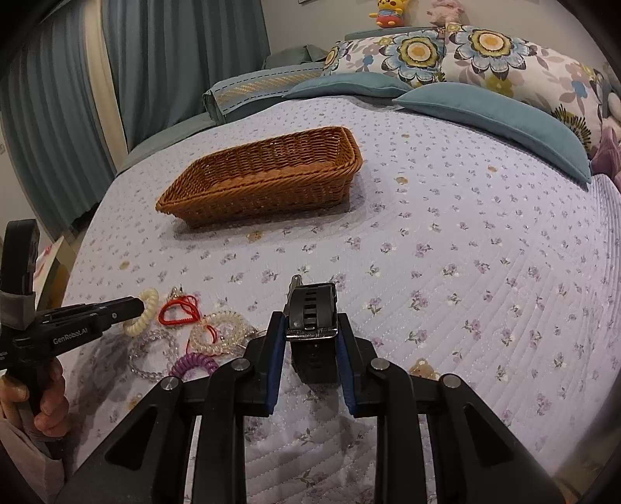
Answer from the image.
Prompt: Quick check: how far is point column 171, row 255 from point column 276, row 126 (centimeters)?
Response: 57.8 centimeters

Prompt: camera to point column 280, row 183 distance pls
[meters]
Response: 0.247 meters

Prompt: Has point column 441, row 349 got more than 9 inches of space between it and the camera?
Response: No

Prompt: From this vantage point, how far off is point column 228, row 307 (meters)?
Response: 0.211 meters

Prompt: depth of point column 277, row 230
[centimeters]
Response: 28.5 centimeters

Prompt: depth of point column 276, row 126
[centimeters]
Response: 67.3 centimeters

